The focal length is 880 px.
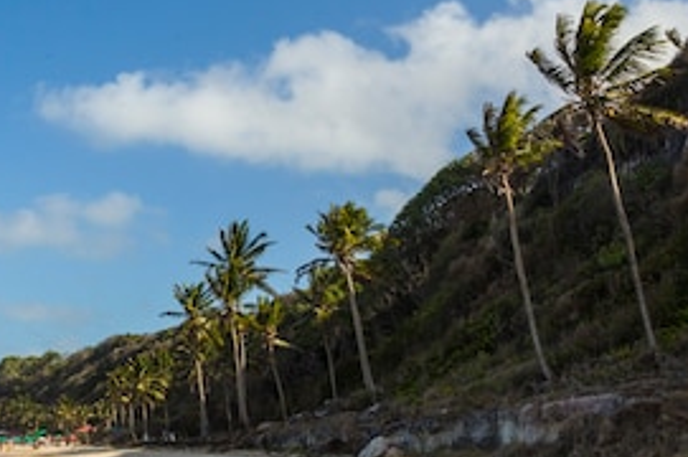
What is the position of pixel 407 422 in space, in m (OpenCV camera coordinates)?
(1.83, 6.09, 29.65)

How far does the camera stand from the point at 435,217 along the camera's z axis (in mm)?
64724

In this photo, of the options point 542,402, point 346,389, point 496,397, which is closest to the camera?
point 542,402

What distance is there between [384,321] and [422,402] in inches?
977

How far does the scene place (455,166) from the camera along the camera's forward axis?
66238 mm

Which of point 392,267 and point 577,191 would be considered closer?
point 577,191

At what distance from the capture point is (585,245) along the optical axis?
44407 millimetres

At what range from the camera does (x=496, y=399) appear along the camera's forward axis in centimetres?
2938

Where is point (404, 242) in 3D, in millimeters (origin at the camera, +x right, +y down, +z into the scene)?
(4045, 844, 65090)

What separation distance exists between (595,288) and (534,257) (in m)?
7.45

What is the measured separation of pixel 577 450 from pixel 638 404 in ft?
5.09

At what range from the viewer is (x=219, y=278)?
57628 mm

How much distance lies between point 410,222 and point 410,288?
770 cm

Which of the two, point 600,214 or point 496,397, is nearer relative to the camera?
point 496,397

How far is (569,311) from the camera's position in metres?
39.3

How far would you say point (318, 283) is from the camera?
6365cm

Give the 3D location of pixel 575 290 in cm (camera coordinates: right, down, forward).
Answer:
(943, 245, 3985)

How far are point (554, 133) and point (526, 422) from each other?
16178mm

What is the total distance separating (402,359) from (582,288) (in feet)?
52.2

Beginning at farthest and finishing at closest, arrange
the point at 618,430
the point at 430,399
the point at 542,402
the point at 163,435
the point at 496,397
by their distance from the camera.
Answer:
the point at 163,435 > the point at 430,399 > the point at 496,397 > the point at 542,402 > the point at 618,430

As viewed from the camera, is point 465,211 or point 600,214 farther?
point 465,211

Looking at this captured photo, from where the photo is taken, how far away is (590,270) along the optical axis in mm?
41218

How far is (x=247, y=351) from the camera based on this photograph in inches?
2922
